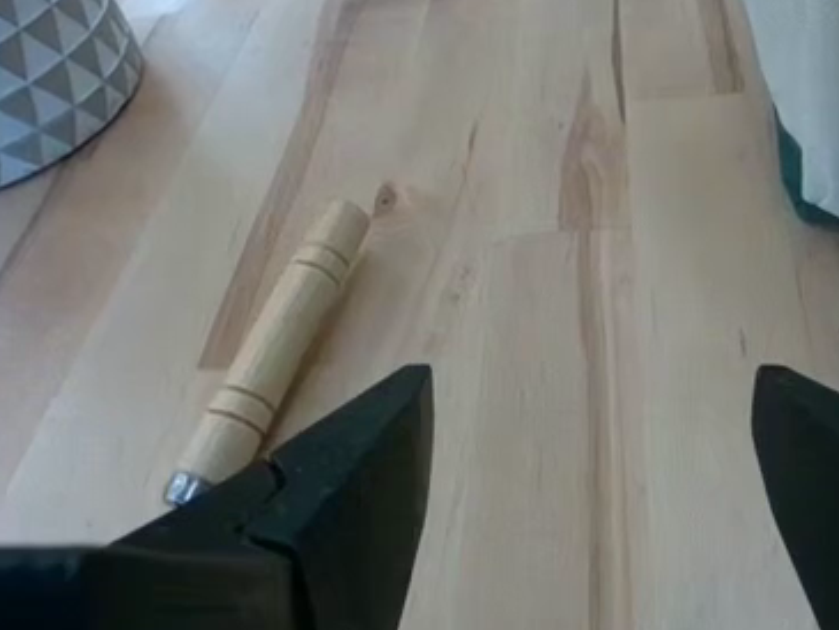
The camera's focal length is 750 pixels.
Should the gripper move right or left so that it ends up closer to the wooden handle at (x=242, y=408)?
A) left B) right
A)
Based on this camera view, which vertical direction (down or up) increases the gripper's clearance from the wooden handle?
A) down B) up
B)
